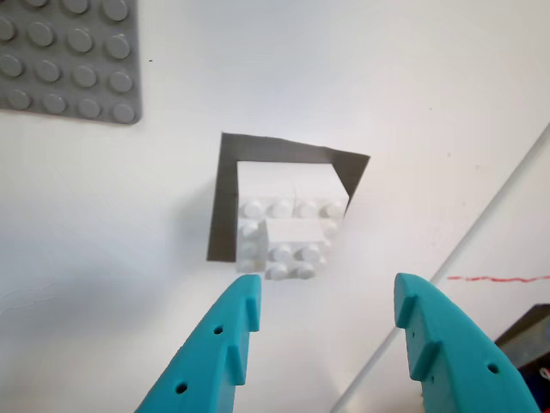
what's the real distance point [530, 356] to point [317, 239]
203 mm
camera to point [530, 356] distance pls
189 mm
What depth would a depth sensor at the camera report for point [317, 239]?
83 mm
More than 300 mm between the camera and point [522, 343]? Yes or no?
No
